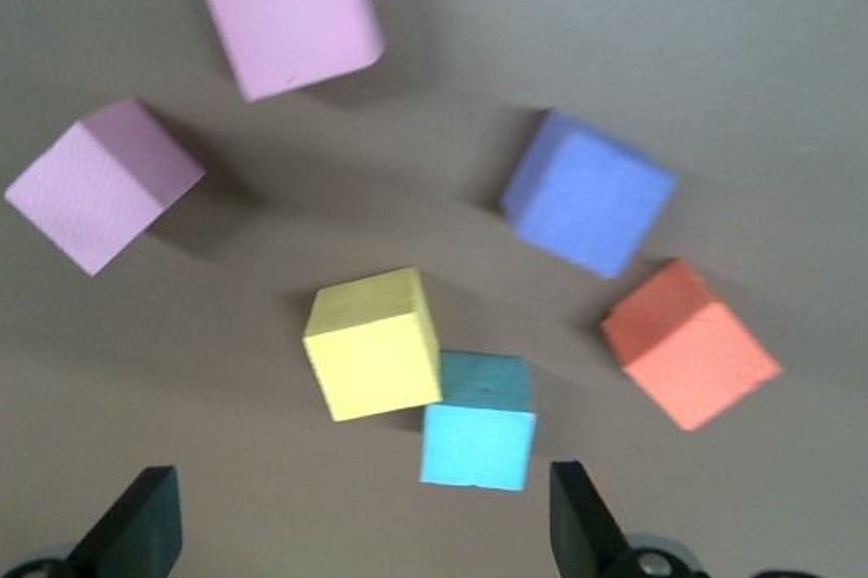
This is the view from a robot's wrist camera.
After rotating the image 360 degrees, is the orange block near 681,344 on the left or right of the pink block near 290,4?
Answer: right
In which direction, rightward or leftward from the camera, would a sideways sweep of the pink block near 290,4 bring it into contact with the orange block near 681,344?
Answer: rightward
